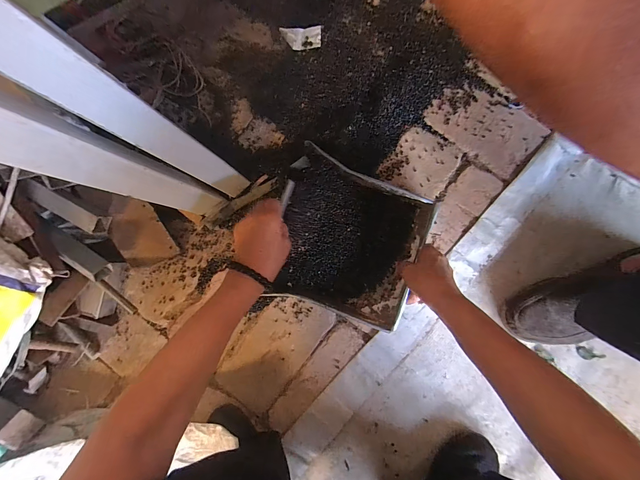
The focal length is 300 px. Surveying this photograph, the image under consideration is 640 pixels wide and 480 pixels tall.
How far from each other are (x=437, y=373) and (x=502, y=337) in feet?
0.712

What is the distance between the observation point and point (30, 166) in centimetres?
23.7

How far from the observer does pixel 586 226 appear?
466mm

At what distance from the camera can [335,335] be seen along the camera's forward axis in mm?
518

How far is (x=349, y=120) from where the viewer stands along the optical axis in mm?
516

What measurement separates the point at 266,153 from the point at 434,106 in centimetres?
30.0

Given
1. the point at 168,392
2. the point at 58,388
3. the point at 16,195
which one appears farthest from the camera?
the point at 58,388

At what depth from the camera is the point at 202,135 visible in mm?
545

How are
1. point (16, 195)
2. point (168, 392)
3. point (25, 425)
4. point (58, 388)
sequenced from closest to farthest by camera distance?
point (168, 392)
point (16, 195)
point (25, 425)
point (58, 388)

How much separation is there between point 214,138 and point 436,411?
60.5cm

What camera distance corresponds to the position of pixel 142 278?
551 mm

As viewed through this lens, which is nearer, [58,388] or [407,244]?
[407,244]

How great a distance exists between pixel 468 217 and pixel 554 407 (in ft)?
0.991

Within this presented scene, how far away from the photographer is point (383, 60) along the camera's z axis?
51.6 cm

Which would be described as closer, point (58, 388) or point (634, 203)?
point (634, 203)

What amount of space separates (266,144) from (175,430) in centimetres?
43.8

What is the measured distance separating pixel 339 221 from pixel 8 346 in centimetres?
52.7

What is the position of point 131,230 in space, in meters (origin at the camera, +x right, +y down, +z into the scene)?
(-0.316, -0.017, 0.503)

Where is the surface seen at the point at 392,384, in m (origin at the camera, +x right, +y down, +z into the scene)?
(0.122, 0.242, 0.500)

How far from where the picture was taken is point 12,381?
535 millimetres

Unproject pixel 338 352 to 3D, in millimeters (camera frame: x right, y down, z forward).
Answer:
(33, 193, 515)

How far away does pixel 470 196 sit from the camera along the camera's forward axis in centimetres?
49.5
